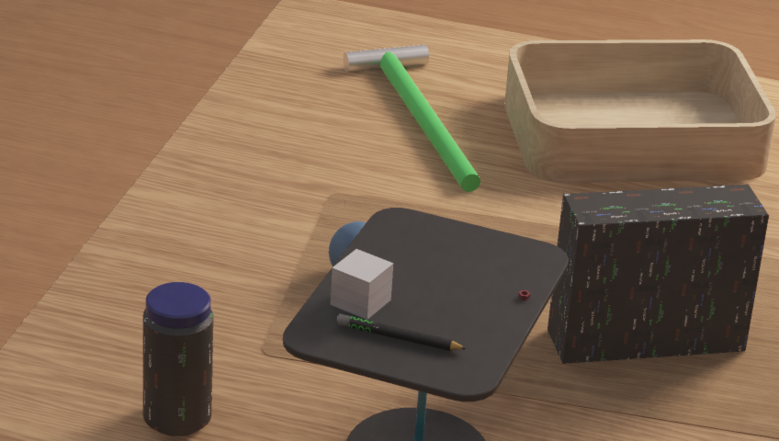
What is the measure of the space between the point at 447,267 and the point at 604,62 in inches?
30.78

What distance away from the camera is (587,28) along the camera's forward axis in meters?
4.585

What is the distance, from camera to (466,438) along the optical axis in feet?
7.081

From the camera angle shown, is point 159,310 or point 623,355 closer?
point 159,310

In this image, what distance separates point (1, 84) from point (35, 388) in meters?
2.108

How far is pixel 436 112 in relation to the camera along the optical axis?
2.751 meters

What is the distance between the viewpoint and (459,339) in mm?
1984

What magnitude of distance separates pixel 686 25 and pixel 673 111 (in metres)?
1.884

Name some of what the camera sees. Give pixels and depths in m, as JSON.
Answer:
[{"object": "block", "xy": [361, 284], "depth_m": 1.988}, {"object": "jar", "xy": [177, 358], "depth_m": 2.092}]

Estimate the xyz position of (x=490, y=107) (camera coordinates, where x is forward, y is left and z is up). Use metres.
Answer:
(2.770, -0.128, 0.143)

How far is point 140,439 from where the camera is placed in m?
2.139

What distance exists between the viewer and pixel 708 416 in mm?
2225

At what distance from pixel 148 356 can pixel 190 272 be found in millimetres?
305

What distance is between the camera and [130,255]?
7.952 ft

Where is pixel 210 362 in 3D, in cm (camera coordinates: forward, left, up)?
(212.5, 17.5, -13.9)

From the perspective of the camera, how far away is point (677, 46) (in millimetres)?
2795

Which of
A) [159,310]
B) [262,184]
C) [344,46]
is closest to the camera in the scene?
[159,310]
